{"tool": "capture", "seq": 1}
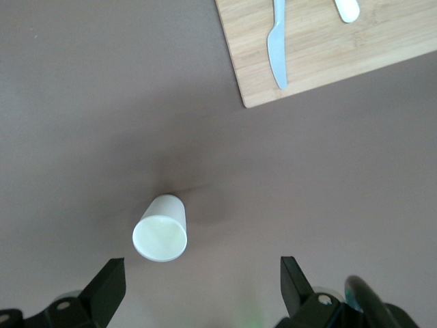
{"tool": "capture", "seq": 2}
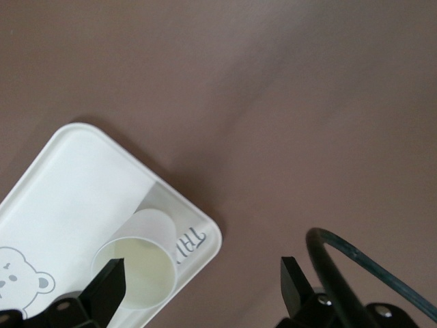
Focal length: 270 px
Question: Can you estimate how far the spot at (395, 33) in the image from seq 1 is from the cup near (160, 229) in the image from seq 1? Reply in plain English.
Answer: It comes to 0.43m.

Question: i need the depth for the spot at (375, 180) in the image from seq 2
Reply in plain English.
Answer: That's 0.32m.

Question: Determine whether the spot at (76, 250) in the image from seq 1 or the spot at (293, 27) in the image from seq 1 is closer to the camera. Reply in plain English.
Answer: I'd say the spot at (293, 27) in the image from seq 1.

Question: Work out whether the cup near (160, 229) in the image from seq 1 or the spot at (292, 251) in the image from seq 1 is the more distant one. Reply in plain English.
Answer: I think the spot at (292, 251) in the image from seq 1.

